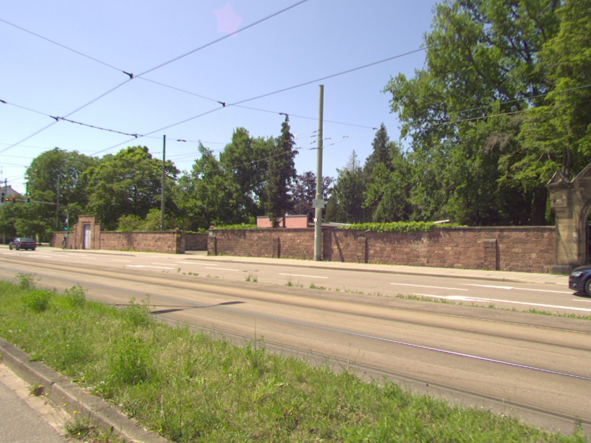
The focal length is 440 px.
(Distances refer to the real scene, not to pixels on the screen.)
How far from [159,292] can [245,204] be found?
47.7 metres

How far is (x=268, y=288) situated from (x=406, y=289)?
14.5ft

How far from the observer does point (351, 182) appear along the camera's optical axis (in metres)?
45.9

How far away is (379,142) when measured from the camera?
1952 inches

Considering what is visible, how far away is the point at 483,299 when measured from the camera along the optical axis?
11.5 m

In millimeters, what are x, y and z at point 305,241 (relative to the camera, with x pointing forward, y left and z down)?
(27649, -637, 1223)

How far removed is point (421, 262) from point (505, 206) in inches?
1146

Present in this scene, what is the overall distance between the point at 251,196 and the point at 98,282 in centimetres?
4973

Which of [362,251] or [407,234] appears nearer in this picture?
[407,234]

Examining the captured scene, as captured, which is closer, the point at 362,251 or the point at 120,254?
the point at 362,251

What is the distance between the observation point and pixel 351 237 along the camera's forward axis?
81.9 feet

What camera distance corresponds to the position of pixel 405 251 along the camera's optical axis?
22.4 m

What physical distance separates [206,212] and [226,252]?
28.4m

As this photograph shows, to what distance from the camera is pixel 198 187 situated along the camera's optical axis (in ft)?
202

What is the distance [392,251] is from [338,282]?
25.4 ft

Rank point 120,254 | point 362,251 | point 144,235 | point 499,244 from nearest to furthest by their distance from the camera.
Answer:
point 499,244 → point 362,251 → point 120,254 → point 144,235

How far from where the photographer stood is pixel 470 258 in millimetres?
19828

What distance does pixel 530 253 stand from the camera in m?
17.9

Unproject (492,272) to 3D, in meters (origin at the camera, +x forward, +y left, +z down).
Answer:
(17.64, -8.21, 2.07)

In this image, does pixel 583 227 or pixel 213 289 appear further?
pixel 583 227

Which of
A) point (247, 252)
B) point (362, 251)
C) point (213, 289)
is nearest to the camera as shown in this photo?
point (213, 289)

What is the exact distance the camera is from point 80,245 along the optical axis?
177 ft

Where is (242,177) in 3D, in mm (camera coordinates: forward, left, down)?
(59519, 6938, -5747)
